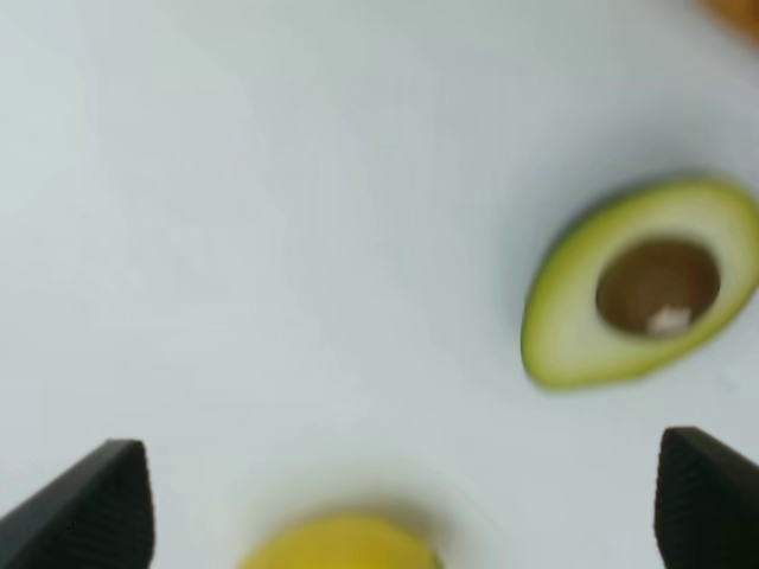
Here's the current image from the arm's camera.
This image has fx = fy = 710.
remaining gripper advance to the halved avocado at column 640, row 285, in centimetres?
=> 10.9 centimetres ahead.
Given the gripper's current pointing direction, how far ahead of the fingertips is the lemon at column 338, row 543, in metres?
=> 0.113 metres from the fingertips.
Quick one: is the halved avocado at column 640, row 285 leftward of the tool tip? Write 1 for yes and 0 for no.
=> 0
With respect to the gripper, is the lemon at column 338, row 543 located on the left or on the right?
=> I'm going with left.
